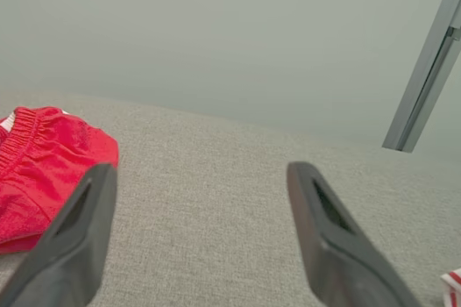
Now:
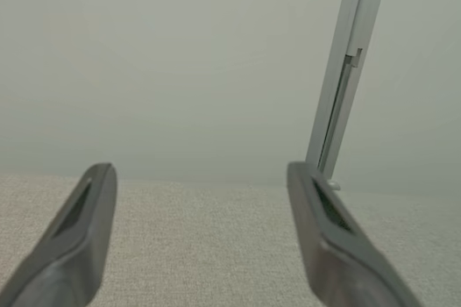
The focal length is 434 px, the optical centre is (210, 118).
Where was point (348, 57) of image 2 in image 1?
[451, 29]
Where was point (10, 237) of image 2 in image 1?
[137, 146]
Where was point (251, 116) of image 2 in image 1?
[339, 79]
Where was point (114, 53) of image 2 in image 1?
[215, 4]
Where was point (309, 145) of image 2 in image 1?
[394, 115]
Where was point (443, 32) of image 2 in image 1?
out of view
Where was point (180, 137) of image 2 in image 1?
[266, 92]
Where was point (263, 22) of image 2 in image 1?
out of view
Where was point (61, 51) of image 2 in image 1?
out of view
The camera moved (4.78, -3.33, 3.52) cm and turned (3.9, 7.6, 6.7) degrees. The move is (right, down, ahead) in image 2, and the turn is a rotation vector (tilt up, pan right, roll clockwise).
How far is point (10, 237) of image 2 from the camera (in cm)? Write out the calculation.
Same point in image 1: (137, 146)
Lens distortion: small
With the camera's turn undone = (137, 146) rotated by (-3.9, -7.6, -6.7) degrees = (81, 189)
Parallax in x = 81 − 10 = 71 px
Pixels from centre = 81 − 210 = -129 px
Depth = (focal length × move right − pixels from centre × move ahead) ÷ parallax = (434 × 4.78 − (-129) × 3.52) ÷ 71 = (2074.52 − (-454.08)) ÷ 71 = 2528.6 ÷ 71 = 35.6 cm
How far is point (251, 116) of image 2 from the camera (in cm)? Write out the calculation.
Same point in image 1: (339, 79)
Lens distortion: small
With the camera's turn undone = (339, 79) rotated by (-3.9, -7.6, -6.7) degrees = (275, 98)
Parallax in x = 275 − 251 = 24 px
Pixels from centre = 275 − 210 = 65 px
Depth = (focal length × move right − pixels from centre × move ahead) ÷ parallax = (434 × 4.78 − 65 × 3.52) ÷ 24 = (2074.52 − 228.8) ÷ 24 = 1845.72 ÷ 24 = 76.9 cm
